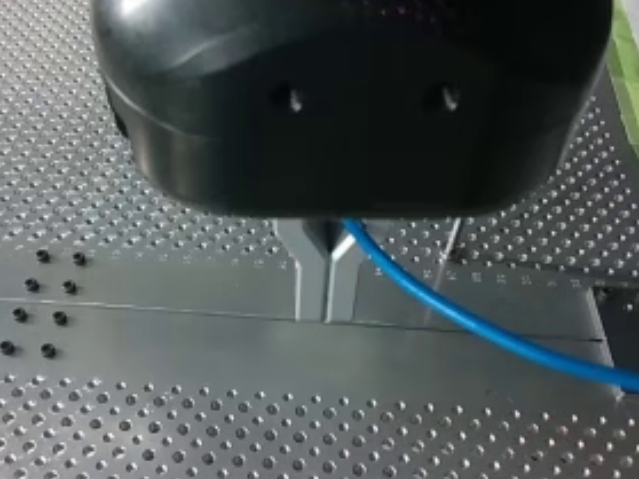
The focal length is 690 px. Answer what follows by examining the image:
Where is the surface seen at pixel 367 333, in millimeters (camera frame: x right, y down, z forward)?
(37, 72, 534)

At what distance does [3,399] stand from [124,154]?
10.56 inches

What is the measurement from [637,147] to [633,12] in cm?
27.7

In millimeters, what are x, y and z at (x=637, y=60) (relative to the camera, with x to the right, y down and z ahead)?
(356, -200, 817)

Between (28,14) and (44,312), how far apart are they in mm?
446

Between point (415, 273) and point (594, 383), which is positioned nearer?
point (594, 383)

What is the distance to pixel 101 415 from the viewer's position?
18.45 inches

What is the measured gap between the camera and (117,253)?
570mm

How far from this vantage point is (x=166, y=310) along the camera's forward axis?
0.535 metres

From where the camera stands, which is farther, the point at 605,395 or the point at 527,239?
the point at 527,239

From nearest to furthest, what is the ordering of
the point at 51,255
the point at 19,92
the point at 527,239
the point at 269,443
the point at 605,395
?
1. the point at 269,443
2. the point at 605,395
3. the point at 51,255
4. the point at 527,239
5. the point at 19,92

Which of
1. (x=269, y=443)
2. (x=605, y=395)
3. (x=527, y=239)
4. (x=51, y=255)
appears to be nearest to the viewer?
(x=269, y=443)

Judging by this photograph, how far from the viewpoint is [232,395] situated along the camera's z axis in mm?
490

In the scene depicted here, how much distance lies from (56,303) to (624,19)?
0.742 meters

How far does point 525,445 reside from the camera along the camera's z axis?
479 millimetres

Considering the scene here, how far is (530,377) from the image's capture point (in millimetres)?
518

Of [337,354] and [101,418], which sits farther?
[337,354]

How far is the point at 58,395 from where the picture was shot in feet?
1.565

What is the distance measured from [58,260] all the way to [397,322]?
27.9 centimetres

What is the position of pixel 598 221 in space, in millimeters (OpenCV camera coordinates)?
(246, -16, 635)

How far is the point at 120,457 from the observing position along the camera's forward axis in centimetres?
45.3

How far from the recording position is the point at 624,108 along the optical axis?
753 millimetres

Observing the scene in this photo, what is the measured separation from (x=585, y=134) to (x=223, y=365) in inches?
17.50
